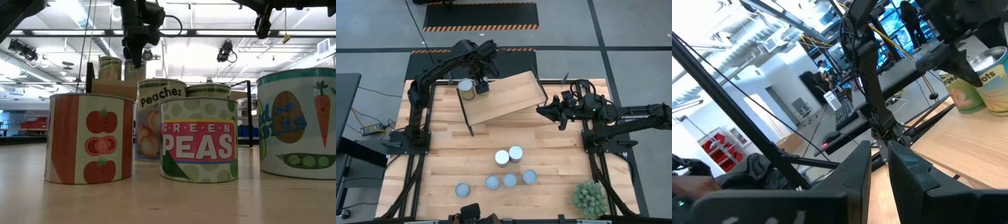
<question>Is the gripper going to be short of the held can near 1006,80 even after moving 14 cm in the direction it points? Return a boolean.</question>
<answer>True</answer>
<question>The held can near 1006,80 is on the left or the right of the end effector?</question>
<answer>Right.</answer>
